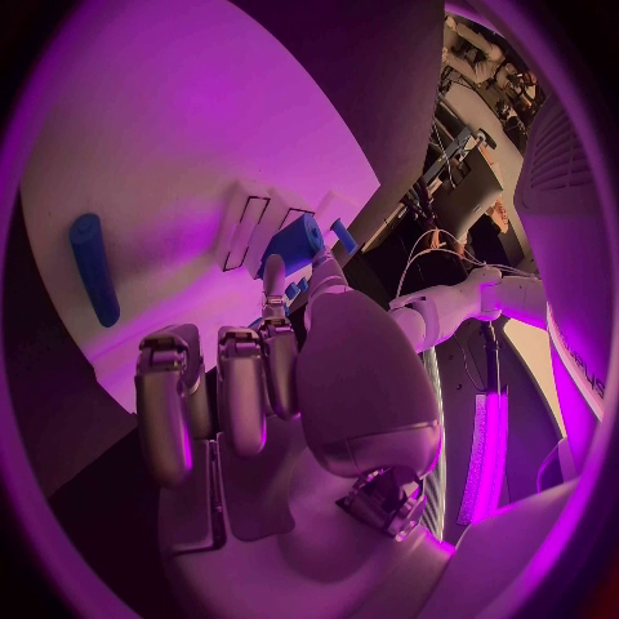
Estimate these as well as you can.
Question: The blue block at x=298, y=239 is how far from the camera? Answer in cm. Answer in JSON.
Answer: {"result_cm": 11.9}

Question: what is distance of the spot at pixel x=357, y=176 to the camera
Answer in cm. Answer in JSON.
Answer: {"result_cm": 18.6}

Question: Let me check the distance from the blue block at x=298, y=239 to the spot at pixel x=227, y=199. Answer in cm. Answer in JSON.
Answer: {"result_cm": 5.2}

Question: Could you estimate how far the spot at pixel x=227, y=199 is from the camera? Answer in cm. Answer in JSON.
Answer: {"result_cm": 9.2}

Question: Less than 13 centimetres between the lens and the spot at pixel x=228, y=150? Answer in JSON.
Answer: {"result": true}

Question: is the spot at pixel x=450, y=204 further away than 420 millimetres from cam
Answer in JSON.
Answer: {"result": true}

